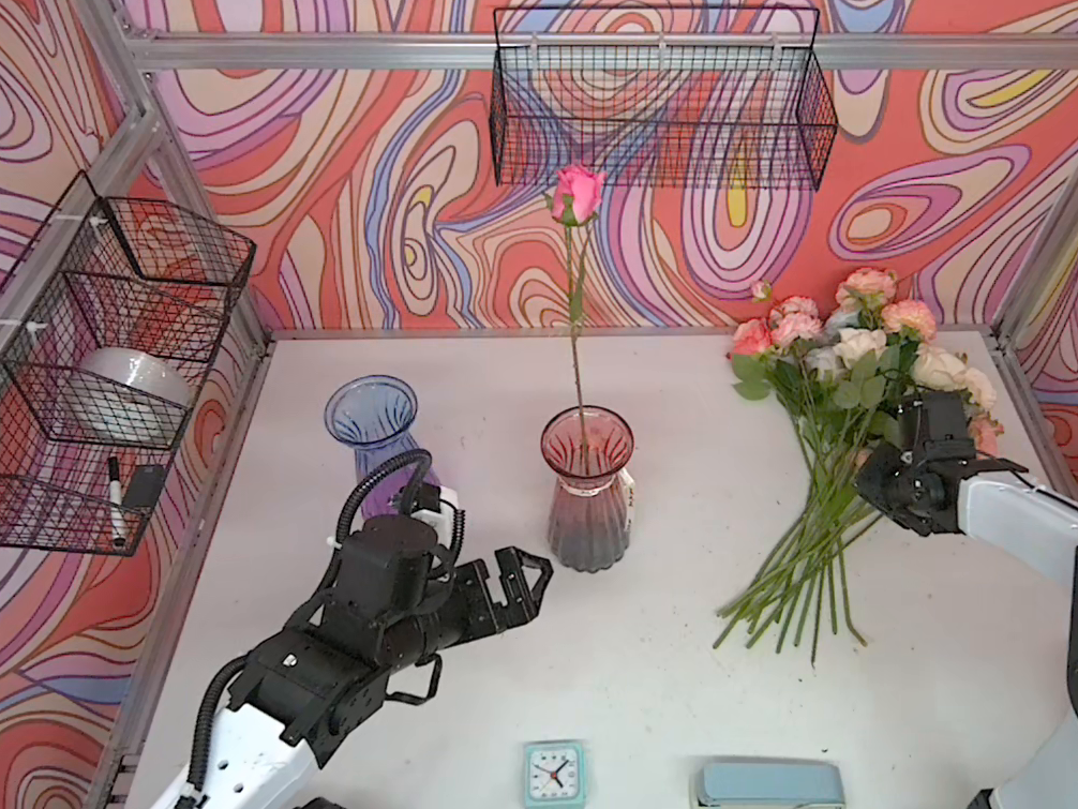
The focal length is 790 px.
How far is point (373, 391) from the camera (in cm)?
89.0
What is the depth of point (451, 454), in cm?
110.5
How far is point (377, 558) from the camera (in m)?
0.552
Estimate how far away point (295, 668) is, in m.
0.528
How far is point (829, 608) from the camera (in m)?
0.942
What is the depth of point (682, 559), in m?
0.976
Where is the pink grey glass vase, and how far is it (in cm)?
(587, 448), 89.3 cm
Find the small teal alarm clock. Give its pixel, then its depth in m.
(549, 764), 0.805 m
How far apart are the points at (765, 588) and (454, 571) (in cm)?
42.7
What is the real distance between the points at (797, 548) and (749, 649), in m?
0.146
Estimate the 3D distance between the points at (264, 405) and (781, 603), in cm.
77.3
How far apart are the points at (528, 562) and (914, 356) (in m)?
0.644
